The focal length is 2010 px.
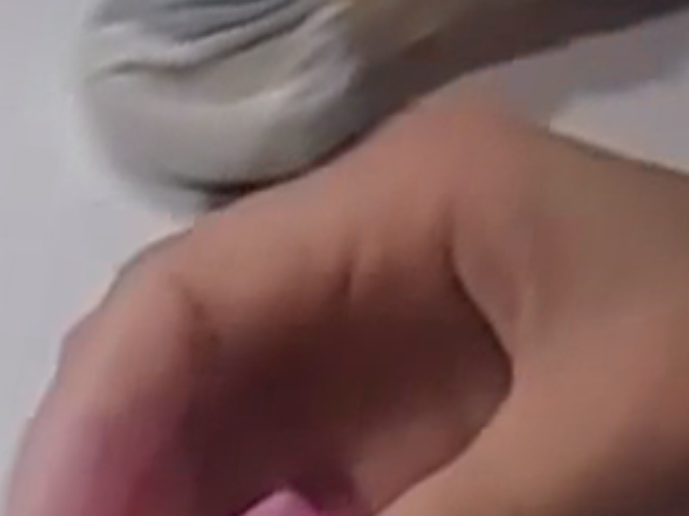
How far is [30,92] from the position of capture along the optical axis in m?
0.813

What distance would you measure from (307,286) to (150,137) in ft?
0.380

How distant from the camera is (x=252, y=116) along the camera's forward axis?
0.356 meters

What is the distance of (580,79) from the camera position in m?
0.389

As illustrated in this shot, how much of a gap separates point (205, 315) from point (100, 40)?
0.126m

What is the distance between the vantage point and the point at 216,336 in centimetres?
24.2

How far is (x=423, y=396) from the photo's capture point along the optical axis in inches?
10.78

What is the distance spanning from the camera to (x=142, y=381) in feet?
0.782

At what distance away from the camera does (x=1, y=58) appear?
2.623 ft

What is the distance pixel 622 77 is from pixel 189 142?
9.0 cm

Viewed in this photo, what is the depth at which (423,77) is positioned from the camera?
15.22 inches

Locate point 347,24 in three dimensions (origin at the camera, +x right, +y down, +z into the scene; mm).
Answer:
(0, -42, 360)

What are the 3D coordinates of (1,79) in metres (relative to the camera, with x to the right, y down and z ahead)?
(-0.138, -0.072, 0.807)

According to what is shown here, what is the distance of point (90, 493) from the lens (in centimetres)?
23.8

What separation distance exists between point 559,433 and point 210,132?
13.6 centimetres

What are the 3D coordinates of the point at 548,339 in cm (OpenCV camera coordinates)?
(2.4, 1.0, 24.1)
